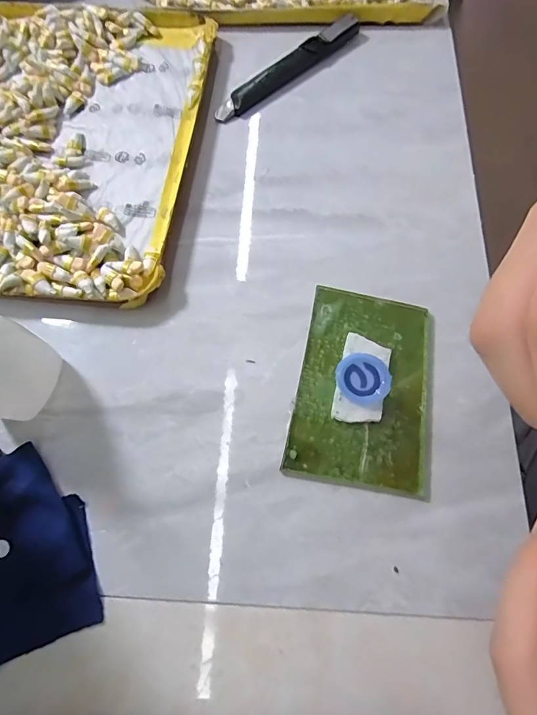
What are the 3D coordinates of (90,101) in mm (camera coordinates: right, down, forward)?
(-126, -182, 293)

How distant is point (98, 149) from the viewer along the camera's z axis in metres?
0.278

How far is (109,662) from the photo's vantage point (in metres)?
0.178

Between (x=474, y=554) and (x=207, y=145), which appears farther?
(x=207, y=145)

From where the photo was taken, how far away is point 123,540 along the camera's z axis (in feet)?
0.647

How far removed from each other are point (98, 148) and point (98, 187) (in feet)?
0.107

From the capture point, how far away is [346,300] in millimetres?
234

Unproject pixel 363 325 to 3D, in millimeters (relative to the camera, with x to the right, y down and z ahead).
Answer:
(53, -18, 229)

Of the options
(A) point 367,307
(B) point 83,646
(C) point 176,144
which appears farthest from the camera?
(C) point 176,144

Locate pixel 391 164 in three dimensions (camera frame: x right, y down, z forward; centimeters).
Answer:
(8.2, -12.8, 27.4)

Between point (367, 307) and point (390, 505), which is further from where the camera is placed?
point (367, 307)

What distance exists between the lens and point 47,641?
7.17 inches

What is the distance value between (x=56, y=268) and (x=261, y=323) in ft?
0.395

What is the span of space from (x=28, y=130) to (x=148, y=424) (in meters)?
0.217

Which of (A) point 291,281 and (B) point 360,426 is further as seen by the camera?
(A) point 291,281

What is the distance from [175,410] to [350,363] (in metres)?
0.096

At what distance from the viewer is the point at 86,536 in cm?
19.6

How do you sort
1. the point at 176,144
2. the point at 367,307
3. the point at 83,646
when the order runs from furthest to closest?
the point at 176,144 > the point at 367,307 > the point at 83,646

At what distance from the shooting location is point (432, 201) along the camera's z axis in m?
0.264

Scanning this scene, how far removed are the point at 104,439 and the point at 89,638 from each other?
0.288 feet

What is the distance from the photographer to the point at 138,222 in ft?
0.843

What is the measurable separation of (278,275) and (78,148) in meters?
0.164

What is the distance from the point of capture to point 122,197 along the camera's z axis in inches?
10.42
